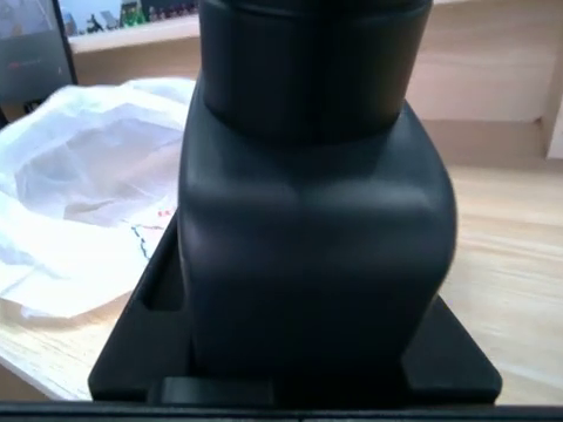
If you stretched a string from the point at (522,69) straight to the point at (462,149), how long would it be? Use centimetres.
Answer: It comes to 12.0 cm.
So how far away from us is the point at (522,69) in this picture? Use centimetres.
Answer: I'd estimate 48.1 cm.
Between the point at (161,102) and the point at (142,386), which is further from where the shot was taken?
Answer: The point at (161,102).
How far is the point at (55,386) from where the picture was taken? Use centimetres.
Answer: 25.8 cm or so.
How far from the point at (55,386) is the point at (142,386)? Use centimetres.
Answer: Looks like 25.3 cm.
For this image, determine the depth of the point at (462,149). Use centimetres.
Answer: 47.2 cm, roughly.
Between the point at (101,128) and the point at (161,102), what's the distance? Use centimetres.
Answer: Estimated: 8.4 cm.
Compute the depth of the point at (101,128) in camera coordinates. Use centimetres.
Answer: Its depth is about 47.2 cm.
